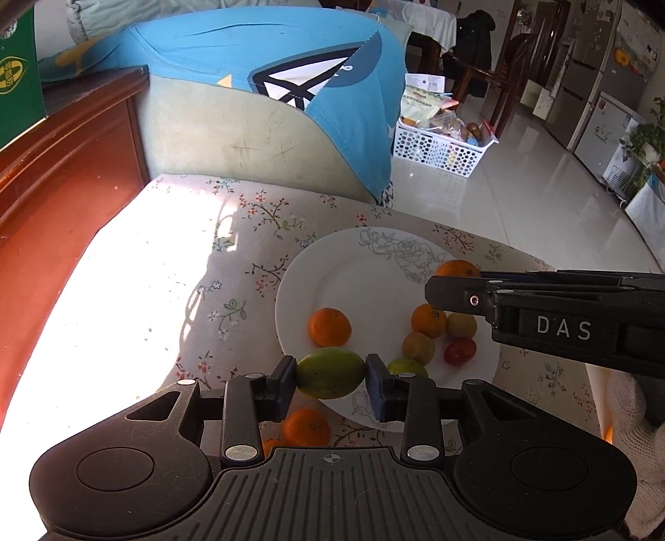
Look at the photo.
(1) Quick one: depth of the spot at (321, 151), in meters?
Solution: Approximately 0.319 m
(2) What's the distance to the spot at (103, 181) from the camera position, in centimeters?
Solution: Approximately 26.9 cm
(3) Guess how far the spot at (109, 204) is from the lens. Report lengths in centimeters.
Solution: Approximately 29.1 cm
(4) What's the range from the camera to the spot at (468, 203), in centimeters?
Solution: Approximately 105.7 cm
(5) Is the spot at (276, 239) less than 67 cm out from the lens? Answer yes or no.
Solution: Yes
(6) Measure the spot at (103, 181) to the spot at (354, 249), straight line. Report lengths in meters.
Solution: Approximately 0.299 m
